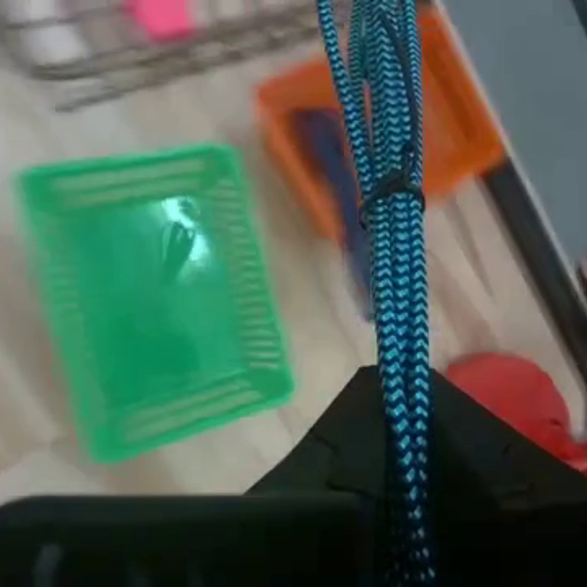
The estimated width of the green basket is 4.5 inches.
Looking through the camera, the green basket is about 13.0 inches away.
